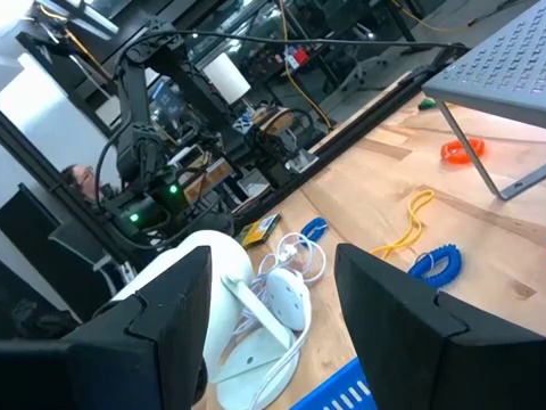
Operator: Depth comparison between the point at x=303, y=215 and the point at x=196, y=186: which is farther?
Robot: The point at x=196, y=186
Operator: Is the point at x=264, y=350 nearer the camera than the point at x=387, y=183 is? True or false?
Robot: True
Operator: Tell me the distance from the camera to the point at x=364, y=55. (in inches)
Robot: 158.3 in
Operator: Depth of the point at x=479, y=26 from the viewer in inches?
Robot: 142.2 in
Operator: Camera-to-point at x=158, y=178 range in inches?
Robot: 22.0 in
